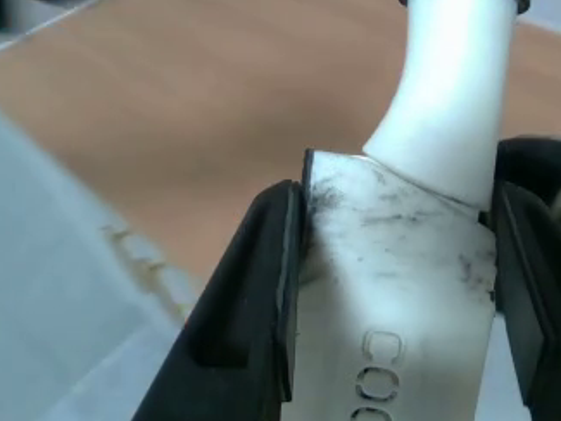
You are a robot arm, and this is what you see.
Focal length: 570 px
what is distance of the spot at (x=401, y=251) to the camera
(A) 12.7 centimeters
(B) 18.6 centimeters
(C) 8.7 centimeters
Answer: A
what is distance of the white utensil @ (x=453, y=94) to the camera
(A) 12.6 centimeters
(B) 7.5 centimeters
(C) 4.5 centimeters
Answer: A
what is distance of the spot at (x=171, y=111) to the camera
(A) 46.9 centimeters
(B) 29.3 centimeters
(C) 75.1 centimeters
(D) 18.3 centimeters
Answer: C
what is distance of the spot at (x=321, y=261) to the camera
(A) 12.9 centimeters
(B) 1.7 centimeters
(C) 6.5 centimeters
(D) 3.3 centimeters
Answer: A
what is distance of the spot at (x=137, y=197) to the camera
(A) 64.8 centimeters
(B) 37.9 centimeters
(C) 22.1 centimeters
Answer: A
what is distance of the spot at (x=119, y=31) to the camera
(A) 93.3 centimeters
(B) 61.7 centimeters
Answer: A
